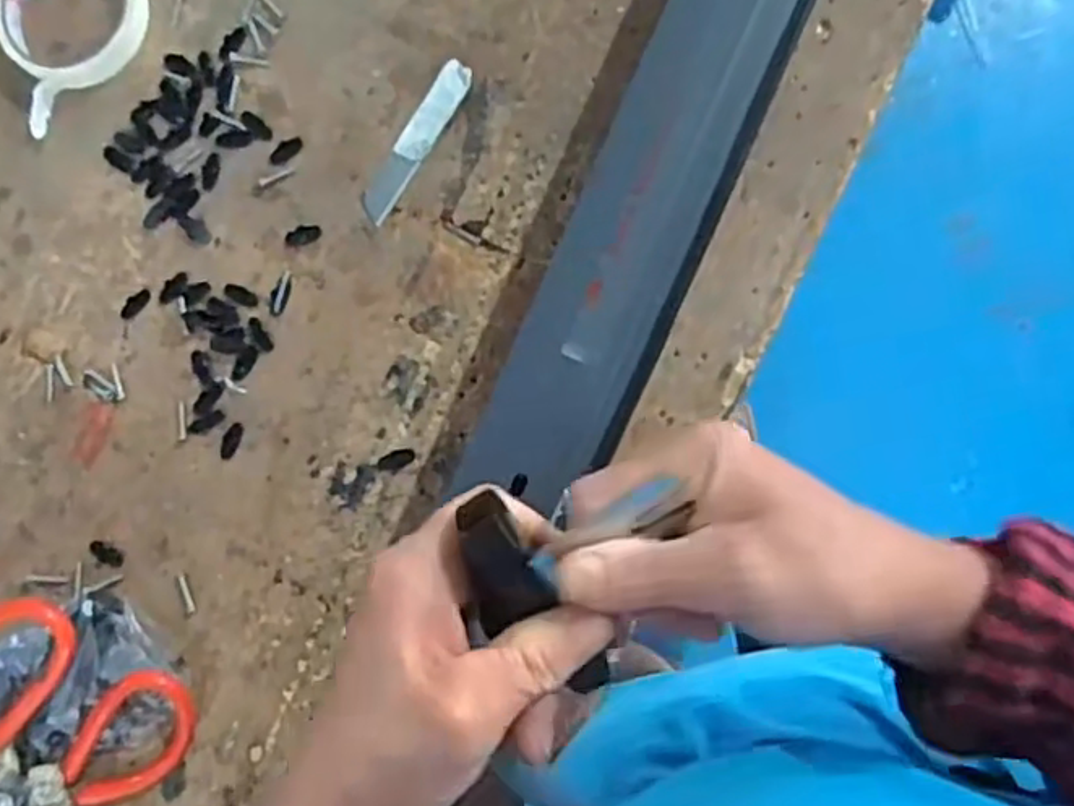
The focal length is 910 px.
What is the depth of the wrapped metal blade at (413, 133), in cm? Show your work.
Edge pixels: (465, 65), (367, 219)
Physical span ≈ 10.8 cm
Span in pixels = √((465 − 367)² + (219 − 65)²) = 183 px
Distance = focal length × physical span / span in pixels = 910 × 10.8 / 183 = 53.7 cm
